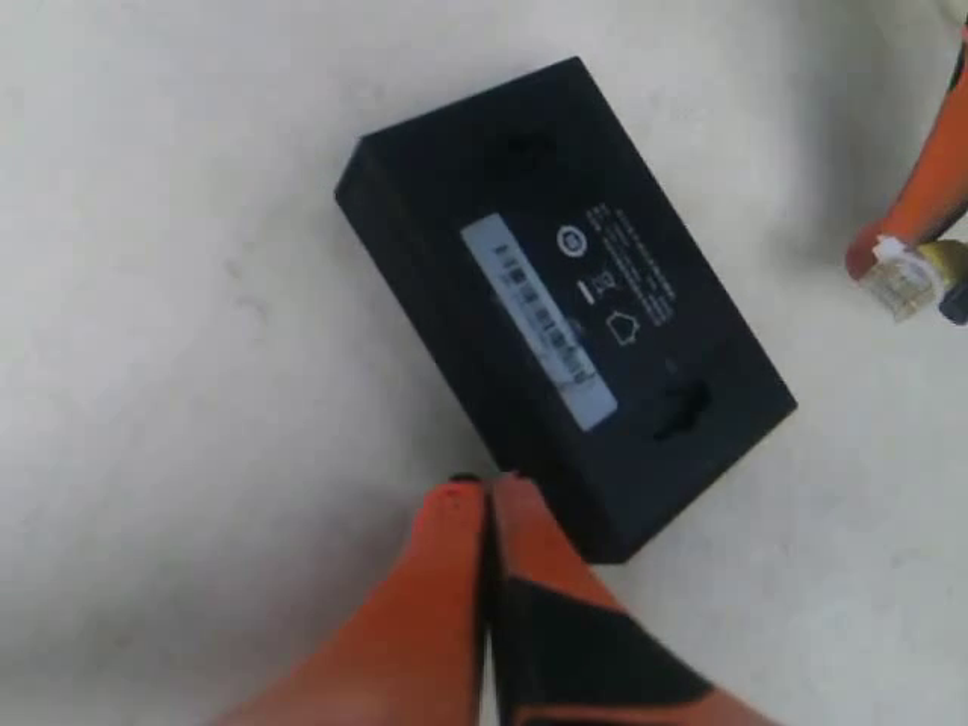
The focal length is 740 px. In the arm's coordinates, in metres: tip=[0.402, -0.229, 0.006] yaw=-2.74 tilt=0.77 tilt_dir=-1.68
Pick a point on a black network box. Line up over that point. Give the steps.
Black network box: at (567, 303)
Where the gripper would land: (443, 531)
Gap right in the image ≈ 0.012 m
Gap up in the image ≈ 0.037 m
Image right, in the arm's axes = (cos(yaw), sin(yaw)) = (cos(-2.74), sin(-2.74)) = (-0.920, -0.391)
Image up, in the arm's axes = (-sin(yaw), cos(yaw)) = (0.391, -0.920)
Move = gap right × image right + gap up × image up = 0.012 × (-0.920, -0.391) + 0.037 × (0.391, -0.920) = (0.003, -0.039) m
Target = tip + move = (0.402, -0.229) + (0.003, -0.039) = (0.405, -0.268) m
Length of the move = √(0.003² + (-0.039)²) = 0.039 m
Lined up already (within 0.02 m)? 0.039 ≥ 0.02, so no
